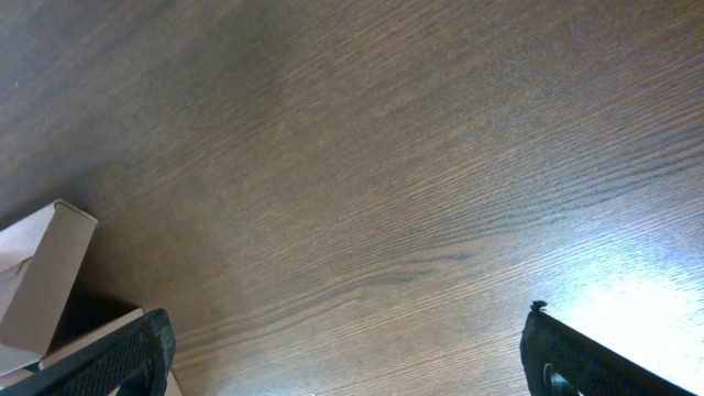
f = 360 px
Q1. What's the sideways correction so the jaws line up with the box seen at (x=45, y=241) in millimetres?
A1. left 266

Q2. Along the tool's pointing axis, how far past the tip is the box seen at (x=45, y=241) in millimetres? Digits only.
A2. 191

